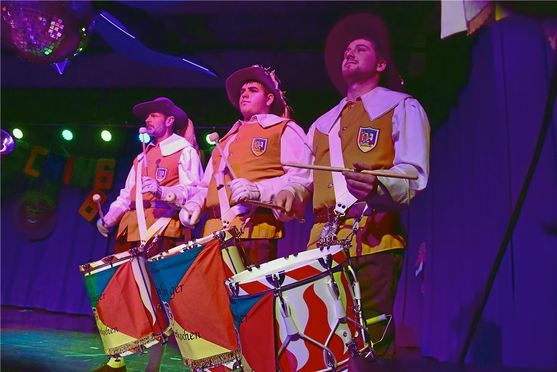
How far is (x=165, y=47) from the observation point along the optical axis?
381 cm

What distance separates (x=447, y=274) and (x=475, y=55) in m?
1.51

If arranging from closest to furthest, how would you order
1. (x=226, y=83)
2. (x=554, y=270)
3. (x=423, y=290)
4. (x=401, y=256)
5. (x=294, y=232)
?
(x=401, y=256) → (x=554, y=270) → (x=226, y=83) → (x=423, y=290) → (x=294, y=232)

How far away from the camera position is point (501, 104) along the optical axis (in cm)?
227

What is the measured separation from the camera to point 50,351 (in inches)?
114

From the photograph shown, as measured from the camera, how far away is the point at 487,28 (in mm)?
2436

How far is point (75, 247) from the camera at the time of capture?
5867 millimetres

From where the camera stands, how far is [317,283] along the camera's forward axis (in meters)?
1.32

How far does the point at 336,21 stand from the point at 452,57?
848 mm

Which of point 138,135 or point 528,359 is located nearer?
point 528,359

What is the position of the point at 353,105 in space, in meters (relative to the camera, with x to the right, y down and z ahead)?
(0.29, -0.31, 1.80)

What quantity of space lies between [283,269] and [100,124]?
14.7 feet

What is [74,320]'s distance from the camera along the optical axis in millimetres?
5004

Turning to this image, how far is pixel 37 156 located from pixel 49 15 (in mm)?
4443

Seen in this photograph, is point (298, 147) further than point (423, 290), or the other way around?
point (423, 290)

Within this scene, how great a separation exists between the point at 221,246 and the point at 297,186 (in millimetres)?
376

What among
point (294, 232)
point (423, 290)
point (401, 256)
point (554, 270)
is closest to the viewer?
point (401, 256)

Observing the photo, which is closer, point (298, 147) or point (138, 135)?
point (298, 147)

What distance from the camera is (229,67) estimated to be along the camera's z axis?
3.79 metres

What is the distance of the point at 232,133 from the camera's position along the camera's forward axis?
229 cm

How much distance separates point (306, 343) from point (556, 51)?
65.3 inches

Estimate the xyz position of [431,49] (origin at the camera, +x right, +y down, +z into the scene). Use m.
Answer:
(1.09, -0.97, 3.33)

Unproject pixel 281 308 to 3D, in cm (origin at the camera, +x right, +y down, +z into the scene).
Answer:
(1, 34, 131)
